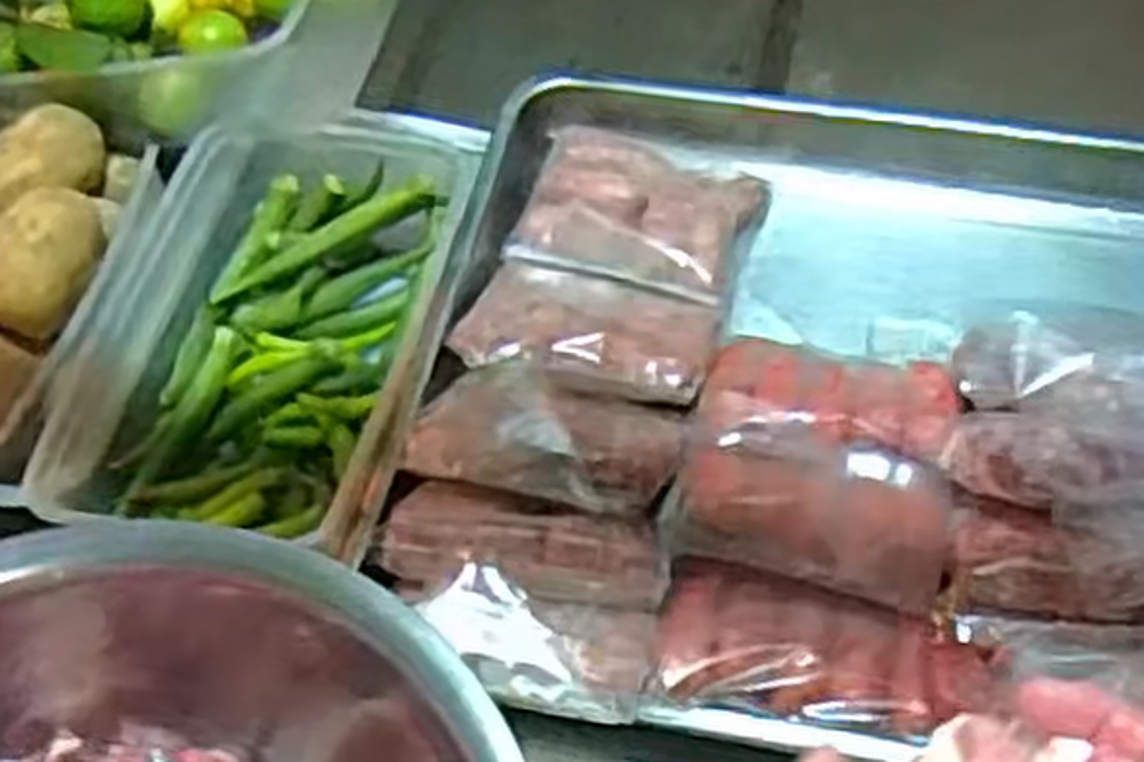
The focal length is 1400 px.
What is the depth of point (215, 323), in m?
0.723
